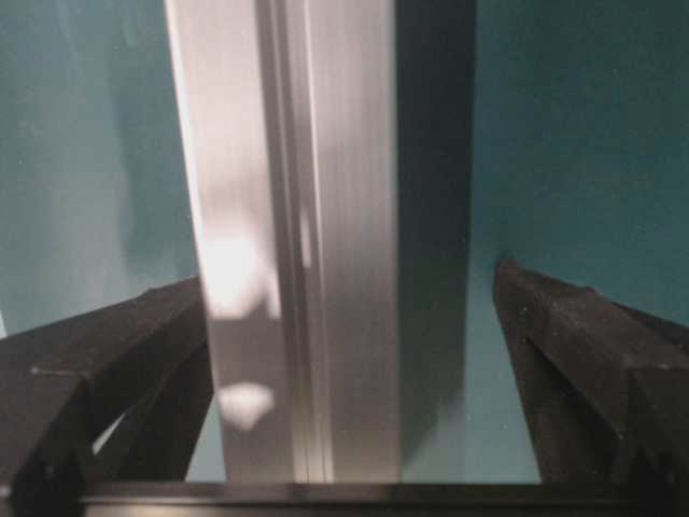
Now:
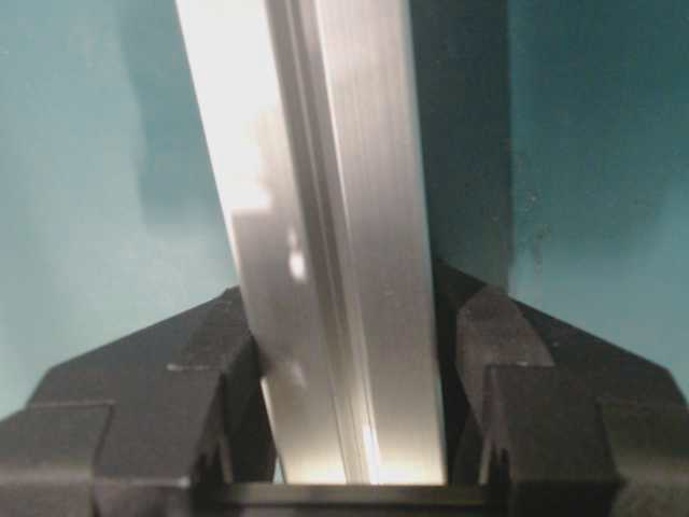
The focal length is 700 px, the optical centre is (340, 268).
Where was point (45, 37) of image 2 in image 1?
out of view
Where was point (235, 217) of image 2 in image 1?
moved
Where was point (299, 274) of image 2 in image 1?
moved
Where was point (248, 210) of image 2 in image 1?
moved
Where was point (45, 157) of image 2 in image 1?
out of view
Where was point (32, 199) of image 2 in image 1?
out of view
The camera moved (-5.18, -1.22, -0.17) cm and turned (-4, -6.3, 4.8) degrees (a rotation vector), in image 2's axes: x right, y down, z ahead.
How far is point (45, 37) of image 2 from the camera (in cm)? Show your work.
In image 1: out of view, so can't triangulate
Depth ≈ 14.4 cm
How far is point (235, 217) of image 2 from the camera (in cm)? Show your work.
In image 1: it moved, so can't triangulate
Depth ≈ 10.6 cm
